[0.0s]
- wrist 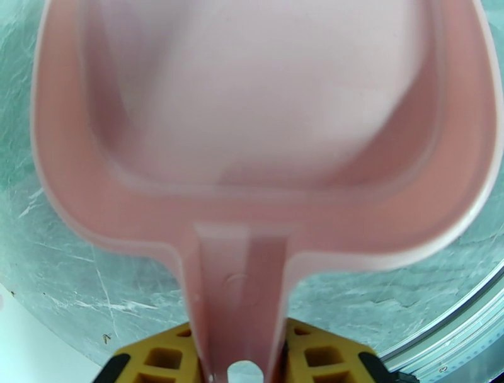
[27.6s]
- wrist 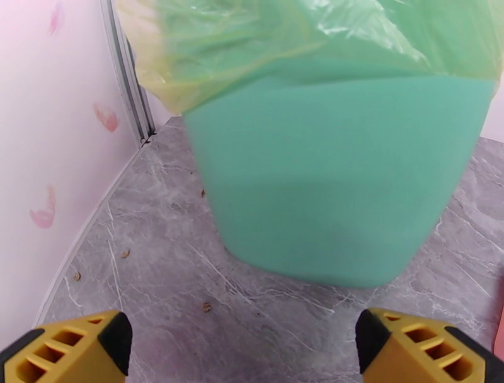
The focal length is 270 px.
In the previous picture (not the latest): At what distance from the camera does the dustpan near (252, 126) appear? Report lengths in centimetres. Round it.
8 cm.
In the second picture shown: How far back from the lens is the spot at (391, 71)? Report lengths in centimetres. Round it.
7 cm.
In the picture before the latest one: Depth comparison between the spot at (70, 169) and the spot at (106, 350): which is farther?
The spot at (106, 350).
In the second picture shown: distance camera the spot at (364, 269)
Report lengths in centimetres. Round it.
17 cm.
